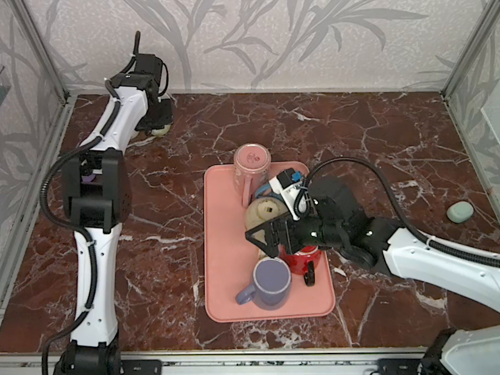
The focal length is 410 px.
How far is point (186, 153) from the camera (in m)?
1.101
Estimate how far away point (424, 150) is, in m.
1.109
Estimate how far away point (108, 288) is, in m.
0.662
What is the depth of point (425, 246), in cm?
56.2
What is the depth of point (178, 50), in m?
1.171
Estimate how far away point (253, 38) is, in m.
1.138
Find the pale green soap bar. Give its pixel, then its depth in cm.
(458, 212), 95.9 cm
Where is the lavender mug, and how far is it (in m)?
(269, 288), 0.778 m
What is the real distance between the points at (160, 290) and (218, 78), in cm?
64.1
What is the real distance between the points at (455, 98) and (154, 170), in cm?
94.0
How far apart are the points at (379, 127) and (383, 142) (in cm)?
5.3
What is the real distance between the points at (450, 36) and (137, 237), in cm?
99.4
